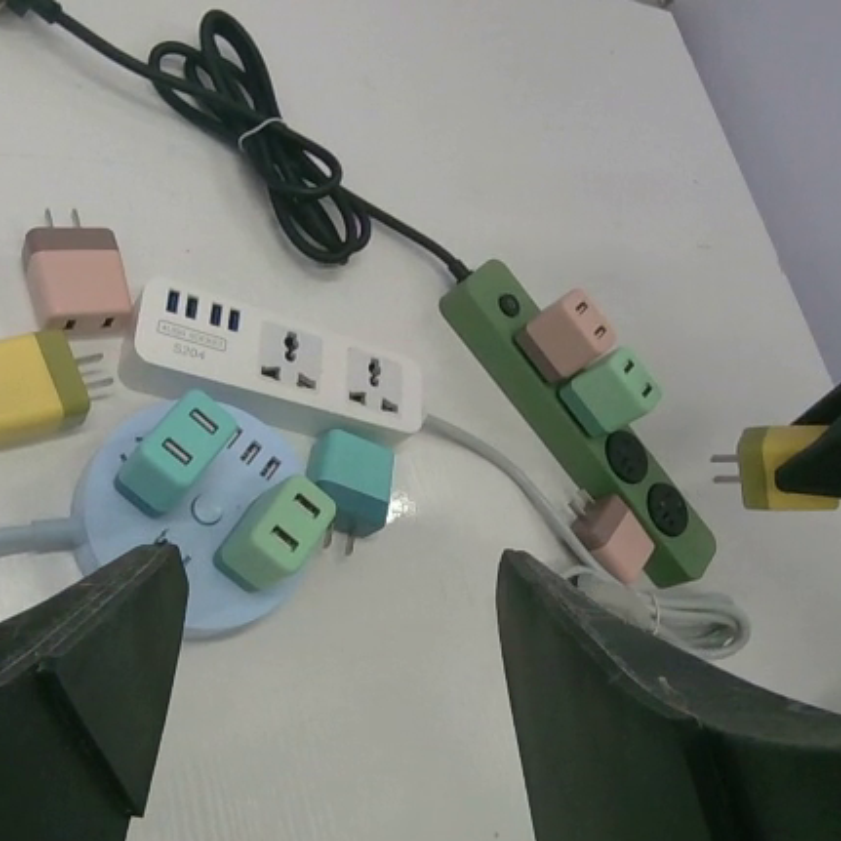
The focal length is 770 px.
After swapping the positions of the green power strip located at (490,303) and the round blue socket hub located at (256,459) in an editor, which side of the round blue socket hub located at (256,459) is the green power strip located at (490,303) on, left or right?
Answer: left
If some code reports x(the green power strip located at (490,303)) < x(the yellow plug located at (767,447)) for this photo, which way across the image, right or left, does its x-axis run?
Answer: right
If a wiper moved rightward across the whole photo, which would it pass later, the yellow plug located at (767,447) or the round blue socket hub located at (256,459)?
Answer: the yellow plug
